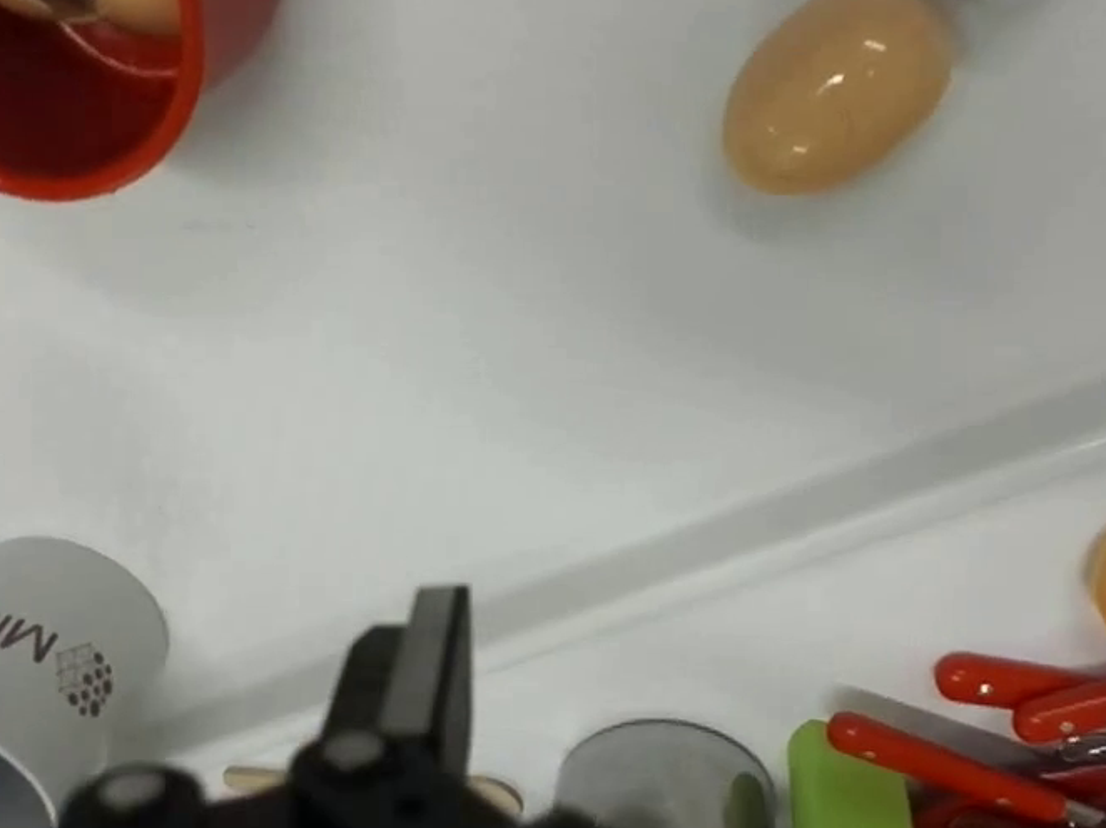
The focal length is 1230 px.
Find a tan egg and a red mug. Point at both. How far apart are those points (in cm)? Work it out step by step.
Tan egg: pixel (844, 77), depth ≈ 30.7 cm
Red mug: pixel (42, 106), depth ≈ 32.3 cm
Difference across the image ≈ 20.7 cm
Depth difference = 32.3 - 30.7 = 1.6 cm
Straight-line distance = √(difference across the image² + depth difference²) = √(20.7² + 1.6²) = 20.8 cm
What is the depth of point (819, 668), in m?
0.465
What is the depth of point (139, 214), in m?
0.388
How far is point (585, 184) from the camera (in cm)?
36.8
